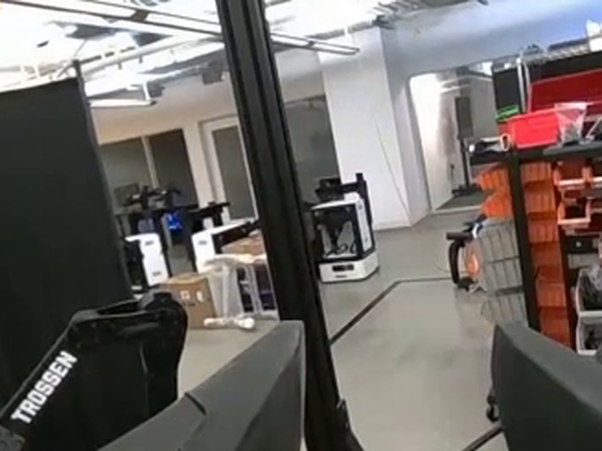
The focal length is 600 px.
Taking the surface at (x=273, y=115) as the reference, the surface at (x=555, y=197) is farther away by 157 centimetres.
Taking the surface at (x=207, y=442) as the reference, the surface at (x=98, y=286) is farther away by 194 centimetres.
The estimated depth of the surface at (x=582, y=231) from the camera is 204 centimetres.
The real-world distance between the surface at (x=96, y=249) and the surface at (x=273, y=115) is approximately 158 centimetres.
